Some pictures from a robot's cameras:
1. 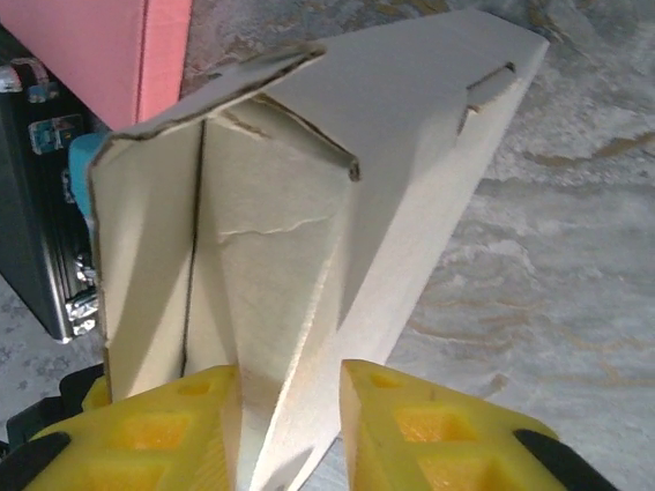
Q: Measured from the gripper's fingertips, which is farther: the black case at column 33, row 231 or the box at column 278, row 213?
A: the black case
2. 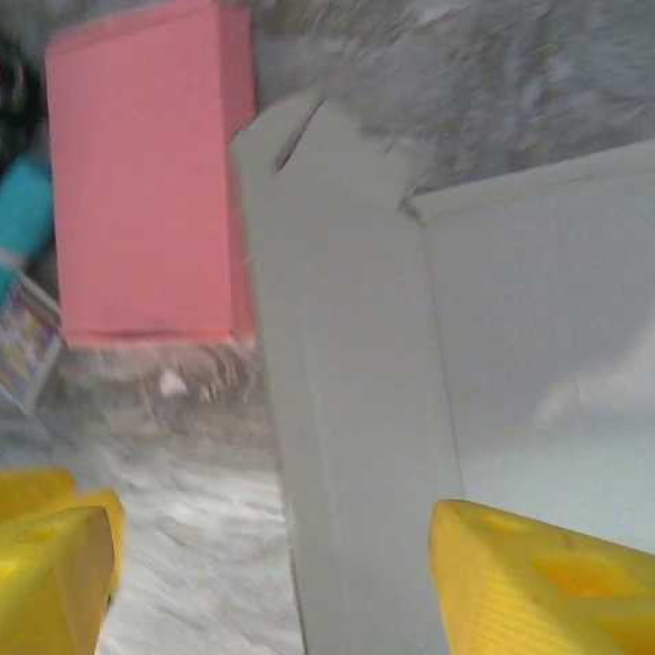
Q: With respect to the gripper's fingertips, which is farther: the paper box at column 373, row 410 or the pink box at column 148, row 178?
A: the pink box
